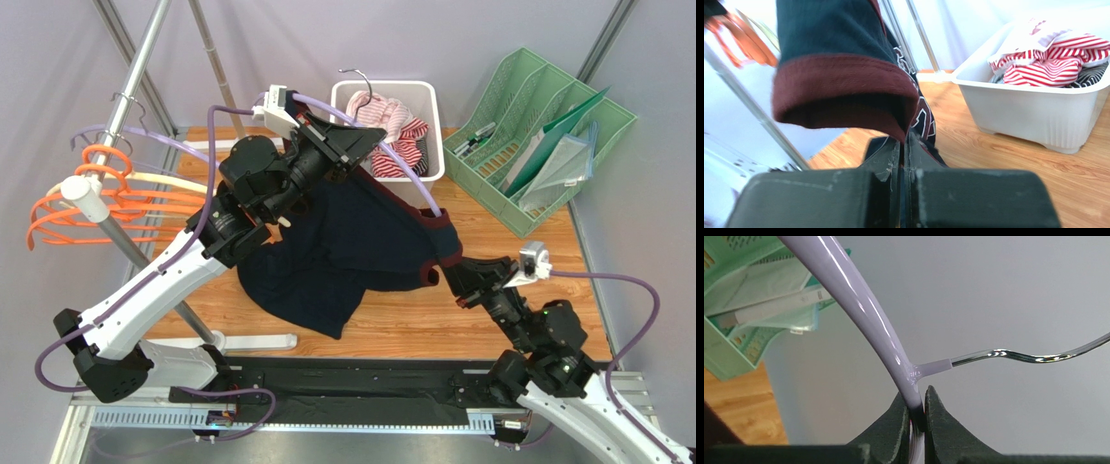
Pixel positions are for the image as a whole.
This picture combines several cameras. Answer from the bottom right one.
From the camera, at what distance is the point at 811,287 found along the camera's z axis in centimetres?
55.7

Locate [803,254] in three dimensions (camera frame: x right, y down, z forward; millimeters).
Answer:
(-25, -23, 73)

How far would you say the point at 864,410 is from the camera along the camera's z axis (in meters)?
0.766

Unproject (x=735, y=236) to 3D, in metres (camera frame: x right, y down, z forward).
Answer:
(-0.402, -0.266, 0.713)

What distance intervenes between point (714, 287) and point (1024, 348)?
0.695m

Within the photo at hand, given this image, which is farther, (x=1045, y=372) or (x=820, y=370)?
(x=820, y=370)

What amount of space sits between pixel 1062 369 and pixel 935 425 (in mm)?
668

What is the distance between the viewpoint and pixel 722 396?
2.084 feet

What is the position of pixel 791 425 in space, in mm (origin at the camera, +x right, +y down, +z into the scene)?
(-306, 202, 799)

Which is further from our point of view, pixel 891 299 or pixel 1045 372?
pixel 891 299

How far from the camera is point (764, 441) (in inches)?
27.64

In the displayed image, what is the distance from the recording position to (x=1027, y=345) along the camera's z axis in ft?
2.231

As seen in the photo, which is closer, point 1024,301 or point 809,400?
point 1024,301

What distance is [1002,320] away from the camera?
0.693 meters

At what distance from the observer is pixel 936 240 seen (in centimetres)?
72.7

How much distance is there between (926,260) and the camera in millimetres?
732

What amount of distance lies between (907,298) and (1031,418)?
1.361 ft

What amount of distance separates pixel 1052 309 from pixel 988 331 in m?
0.151

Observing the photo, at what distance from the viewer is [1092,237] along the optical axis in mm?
648

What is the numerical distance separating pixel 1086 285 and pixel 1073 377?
0.688 feet

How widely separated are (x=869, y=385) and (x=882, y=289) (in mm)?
246
